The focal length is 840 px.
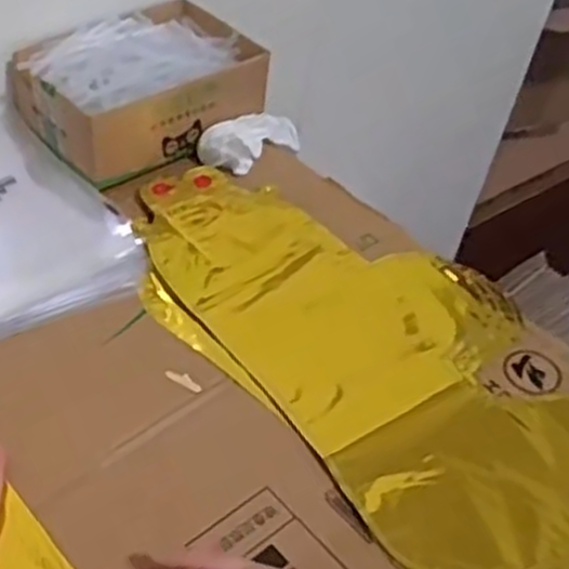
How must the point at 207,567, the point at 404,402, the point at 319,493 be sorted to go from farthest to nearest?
the point at 404,402 > the point at 319,493 > the point at 207,567

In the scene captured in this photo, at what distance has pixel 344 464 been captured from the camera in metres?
0.527

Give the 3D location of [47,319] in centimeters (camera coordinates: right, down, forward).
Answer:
(-17.0, 2.5, 58.2)

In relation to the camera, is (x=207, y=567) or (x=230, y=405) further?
(x=230, y=405)

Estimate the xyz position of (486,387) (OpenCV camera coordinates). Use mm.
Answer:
(134, 71, 591)

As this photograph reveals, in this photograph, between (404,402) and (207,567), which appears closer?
(207,567)

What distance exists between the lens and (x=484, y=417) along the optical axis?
0.571 metres

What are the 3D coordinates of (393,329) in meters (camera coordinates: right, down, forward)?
(0.075, 0.033, 0.614)

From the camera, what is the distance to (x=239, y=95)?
0.732 meters

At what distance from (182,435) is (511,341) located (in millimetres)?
250

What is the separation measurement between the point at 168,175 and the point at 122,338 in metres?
0.187

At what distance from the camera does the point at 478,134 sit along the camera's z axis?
152.8cm

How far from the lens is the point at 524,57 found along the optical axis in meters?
1.413

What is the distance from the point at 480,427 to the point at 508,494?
48 mm

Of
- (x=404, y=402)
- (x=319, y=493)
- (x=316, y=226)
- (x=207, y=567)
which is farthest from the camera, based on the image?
(x=316, y=226)

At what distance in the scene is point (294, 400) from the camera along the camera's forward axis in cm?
55.7

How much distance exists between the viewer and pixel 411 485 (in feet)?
1.719

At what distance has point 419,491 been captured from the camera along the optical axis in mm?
521

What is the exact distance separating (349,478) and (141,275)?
21.6 cm

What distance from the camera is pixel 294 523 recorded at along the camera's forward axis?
49.7 cm

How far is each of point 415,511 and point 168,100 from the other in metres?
0.380

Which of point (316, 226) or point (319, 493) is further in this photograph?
point (316, 226)

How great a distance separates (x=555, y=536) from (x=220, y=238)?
31.4cm
